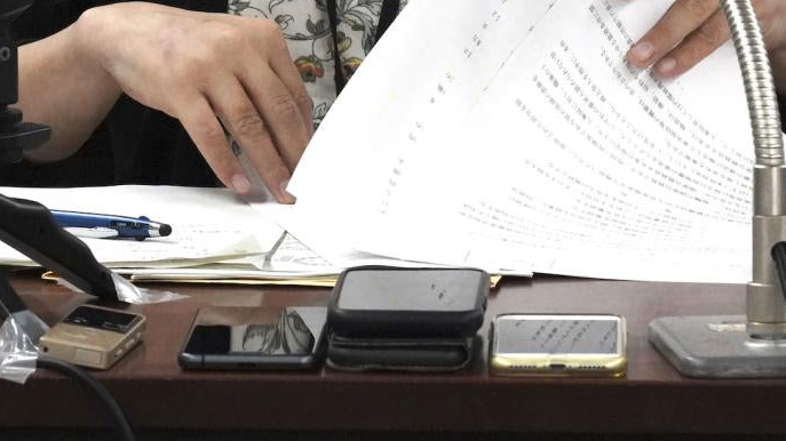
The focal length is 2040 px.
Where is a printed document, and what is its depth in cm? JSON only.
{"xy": [539, 110], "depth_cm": 124.6}
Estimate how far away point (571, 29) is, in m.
1.264
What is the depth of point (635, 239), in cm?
118.7
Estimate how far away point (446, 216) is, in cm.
119.7
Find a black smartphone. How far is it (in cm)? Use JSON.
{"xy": [255, 338], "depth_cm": 100.8}
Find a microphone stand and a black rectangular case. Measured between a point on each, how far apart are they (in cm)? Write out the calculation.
Microphone stand: pixel (770, 168), depth ~ 97.2 cm
Black rectangular case: pixel (405, 318), depth ~ 98.4 cm
Difference across the image ~ 18.8 cm
Depth difference = 98.4 - 97.2 = 1.2 cm
Straight-line distance = sqrt(difference across the image**2 + depth difference**2) = sqrt(18.8**2 + 1.2**2) = 18.8 cm
